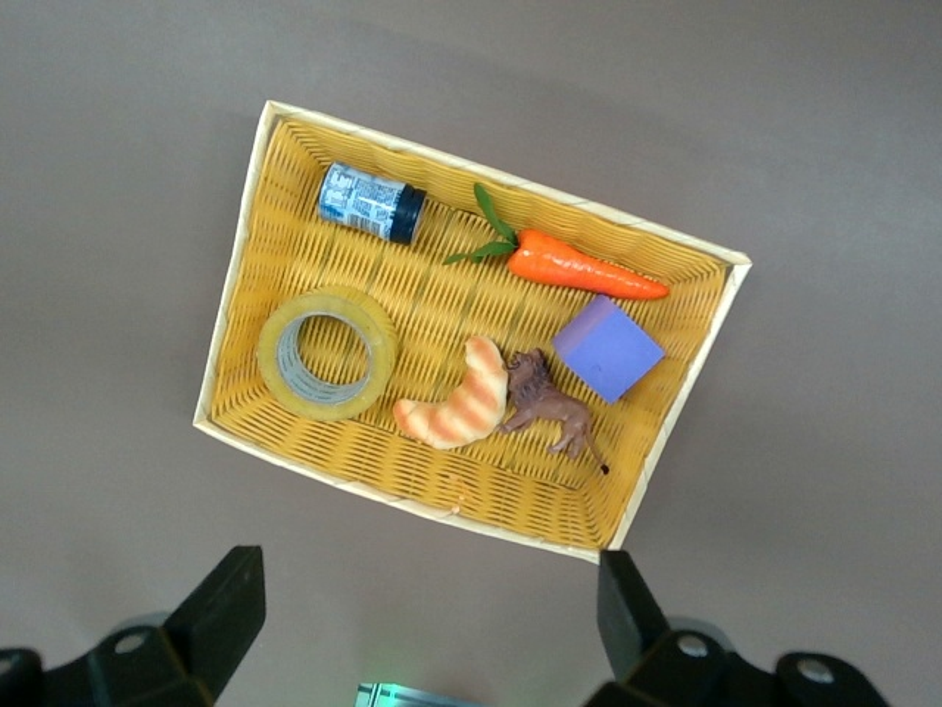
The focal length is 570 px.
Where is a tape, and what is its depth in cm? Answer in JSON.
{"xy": [315, 398], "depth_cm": 49.6}
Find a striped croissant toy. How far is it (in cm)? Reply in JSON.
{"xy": [452, 423], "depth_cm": 50.5}
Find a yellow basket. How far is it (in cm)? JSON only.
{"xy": [502, 486], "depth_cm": 53.5}
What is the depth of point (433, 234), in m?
0.50
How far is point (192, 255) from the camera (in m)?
0.51
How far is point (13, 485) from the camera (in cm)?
57.5
